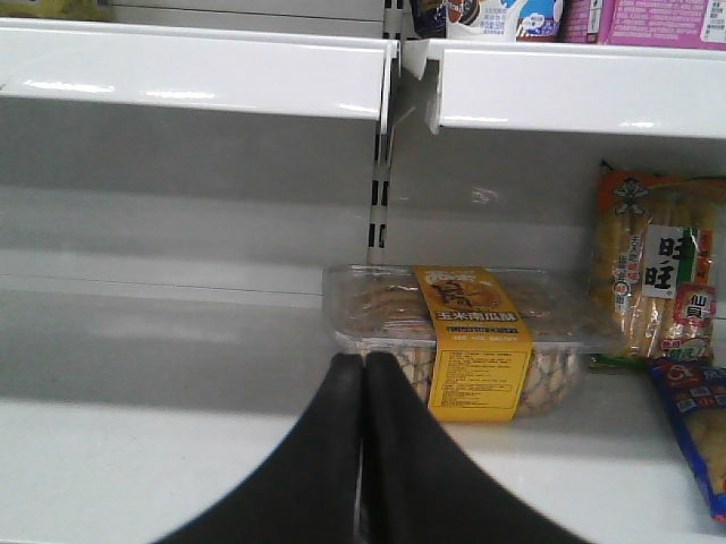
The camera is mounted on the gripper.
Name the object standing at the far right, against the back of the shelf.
an orange-brown snack bag
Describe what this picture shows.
A dark gripper points toward a mostly empty white shelf holding a clear plastic food container with a yellow label and some packaged goods on the right, with more packages on the shelf above.
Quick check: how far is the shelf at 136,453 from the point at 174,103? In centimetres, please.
29.9 cm
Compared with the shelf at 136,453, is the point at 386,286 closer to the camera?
no
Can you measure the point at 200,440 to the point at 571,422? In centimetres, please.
30.5 cm
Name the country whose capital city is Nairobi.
Kenya
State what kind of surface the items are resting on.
They are resting on white shelves.
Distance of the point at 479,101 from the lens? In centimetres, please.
20.5 cm
